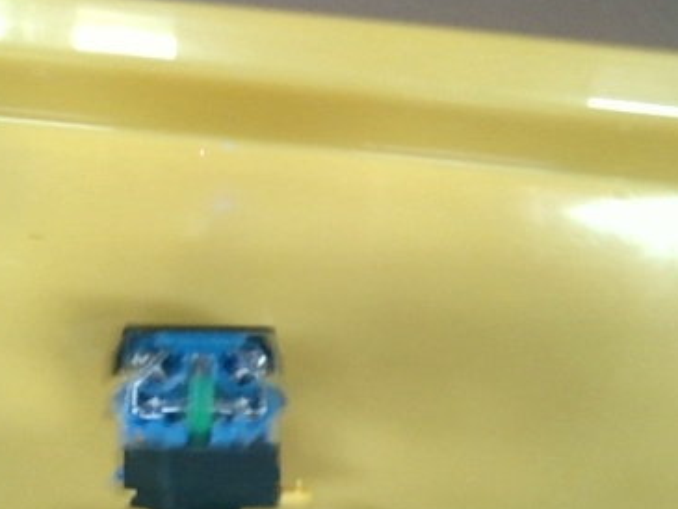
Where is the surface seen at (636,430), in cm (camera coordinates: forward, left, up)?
(19.9, -7.9, -4.7)

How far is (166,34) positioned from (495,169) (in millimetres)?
85

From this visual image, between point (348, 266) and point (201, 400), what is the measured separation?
0.057m

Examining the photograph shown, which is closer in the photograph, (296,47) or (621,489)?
(296,47)

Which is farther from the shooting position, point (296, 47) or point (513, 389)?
point (513, 389)

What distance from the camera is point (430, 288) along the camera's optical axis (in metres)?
0.186

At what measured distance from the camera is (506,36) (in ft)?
0.599

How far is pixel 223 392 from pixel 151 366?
16 mm

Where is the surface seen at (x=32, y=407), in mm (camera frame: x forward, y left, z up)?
(175, 79, -39)

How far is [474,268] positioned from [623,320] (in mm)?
42

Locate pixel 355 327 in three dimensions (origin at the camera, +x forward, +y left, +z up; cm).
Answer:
(18.5, -0.4, -1.9)

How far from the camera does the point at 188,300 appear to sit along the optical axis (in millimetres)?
178

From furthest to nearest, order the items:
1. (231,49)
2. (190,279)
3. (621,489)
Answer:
(621,489) > (190,279) > (231,49)

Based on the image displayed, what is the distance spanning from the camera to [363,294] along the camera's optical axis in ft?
0.604

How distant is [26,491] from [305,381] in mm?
79

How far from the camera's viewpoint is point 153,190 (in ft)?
0.571

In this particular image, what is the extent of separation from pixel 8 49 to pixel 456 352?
0.128 m

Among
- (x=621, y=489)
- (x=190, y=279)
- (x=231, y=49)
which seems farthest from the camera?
(x=621, y=489)

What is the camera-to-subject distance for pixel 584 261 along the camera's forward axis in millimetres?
191

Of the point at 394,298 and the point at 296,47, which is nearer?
the point at 296,47

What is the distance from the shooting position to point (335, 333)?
0.605 feet

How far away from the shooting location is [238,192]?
0.177 meters

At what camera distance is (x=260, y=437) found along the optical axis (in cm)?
14.5
